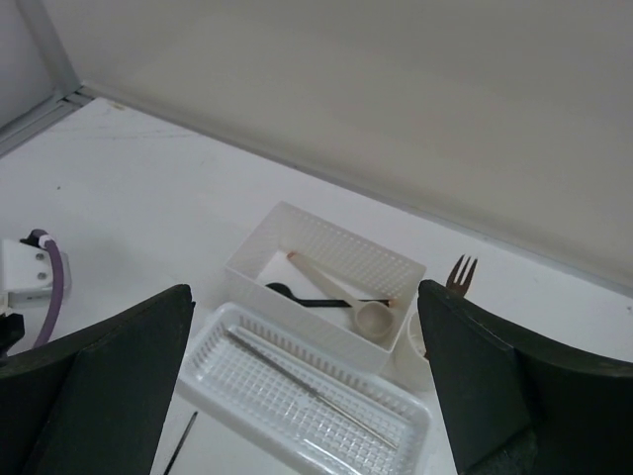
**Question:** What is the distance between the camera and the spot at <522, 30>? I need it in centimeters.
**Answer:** 41.2 cm

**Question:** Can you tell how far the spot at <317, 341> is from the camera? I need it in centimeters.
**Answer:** 43.4 cm

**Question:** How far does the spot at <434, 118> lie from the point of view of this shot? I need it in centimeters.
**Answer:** 53.1 cm

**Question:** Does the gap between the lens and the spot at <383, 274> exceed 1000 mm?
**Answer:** nope

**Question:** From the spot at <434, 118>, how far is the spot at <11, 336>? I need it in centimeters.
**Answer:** 52.5 cm

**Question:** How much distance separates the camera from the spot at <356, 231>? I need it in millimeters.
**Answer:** 600 mm

